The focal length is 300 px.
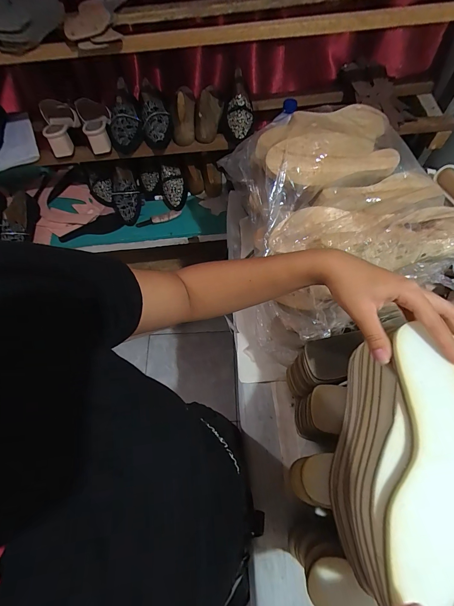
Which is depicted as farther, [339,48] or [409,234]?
[339,48]

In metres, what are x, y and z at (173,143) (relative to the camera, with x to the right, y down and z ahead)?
(-0.146, -0.436, 0.821)

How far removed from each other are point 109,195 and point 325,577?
3.347ft

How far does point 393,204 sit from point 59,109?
0.92 m

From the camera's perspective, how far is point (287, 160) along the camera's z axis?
473mm

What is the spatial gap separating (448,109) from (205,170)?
724 millimetres

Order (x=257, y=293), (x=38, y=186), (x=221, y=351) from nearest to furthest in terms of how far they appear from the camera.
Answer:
(x=257, y=293) → (x=38, y=186) → (x=221, y=351)

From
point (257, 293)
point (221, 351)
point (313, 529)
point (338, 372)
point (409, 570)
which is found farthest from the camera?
point (221, 351)

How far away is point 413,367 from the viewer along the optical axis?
27.1 centimetres

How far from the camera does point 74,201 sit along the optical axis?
3.419 ft

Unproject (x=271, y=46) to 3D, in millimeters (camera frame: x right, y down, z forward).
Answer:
(128, -735, 862)

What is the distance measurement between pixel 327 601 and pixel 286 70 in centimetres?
119.2

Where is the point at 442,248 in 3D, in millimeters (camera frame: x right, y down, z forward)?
(263, -66, 367)

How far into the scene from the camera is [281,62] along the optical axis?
90.6 cm

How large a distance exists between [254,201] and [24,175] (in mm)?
1018

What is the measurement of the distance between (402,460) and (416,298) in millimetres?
137

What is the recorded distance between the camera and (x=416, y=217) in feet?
1.31

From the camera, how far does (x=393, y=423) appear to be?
0.859 ft

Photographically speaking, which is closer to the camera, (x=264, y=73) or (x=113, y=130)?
(x=113, y=130)

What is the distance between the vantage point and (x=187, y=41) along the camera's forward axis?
61.4 cm

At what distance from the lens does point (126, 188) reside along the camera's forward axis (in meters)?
0.94

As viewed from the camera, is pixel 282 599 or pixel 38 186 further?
pixel 38 186

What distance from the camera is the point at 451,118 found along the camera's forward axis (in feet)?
2.84
